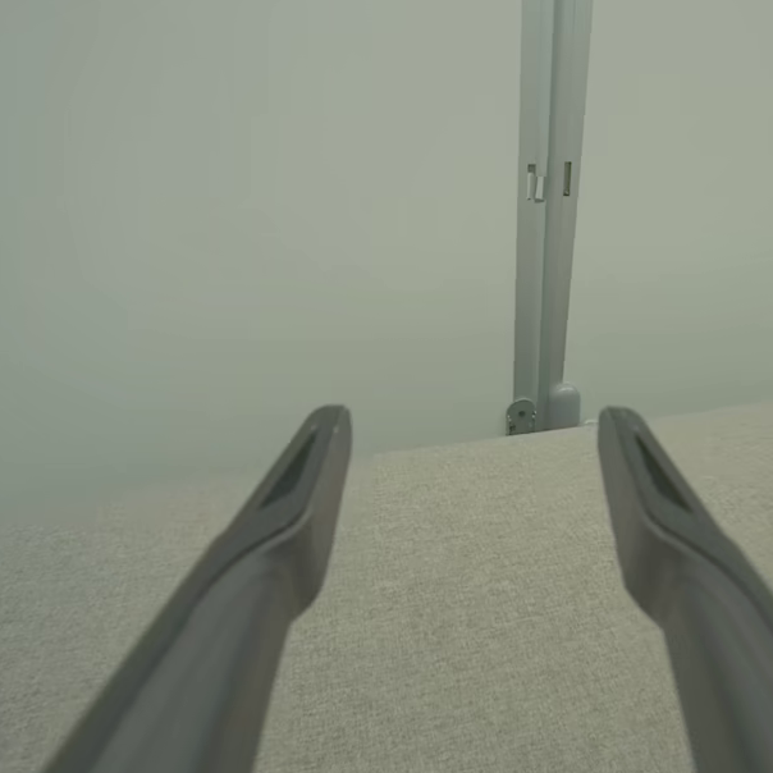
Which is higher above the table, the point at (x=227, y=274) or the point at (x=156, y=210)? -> point at (x=156, y=210)
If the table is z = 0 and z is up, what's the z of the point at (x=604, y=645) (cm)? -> 0.0
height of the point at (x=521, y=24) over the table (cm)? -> 26.7
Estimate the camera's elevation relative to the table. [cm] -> 20.7
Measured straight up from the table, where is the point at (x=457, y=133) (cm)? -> 17.7
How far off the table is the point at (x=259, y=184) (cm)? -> 14.1
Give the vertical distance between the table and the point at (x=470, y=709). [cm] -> 0.0
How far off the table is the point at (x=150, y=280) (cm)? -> 6.1
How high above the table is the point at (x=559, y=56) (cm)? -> 24.1
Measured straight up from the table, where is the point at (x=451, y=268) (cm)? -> 4.8
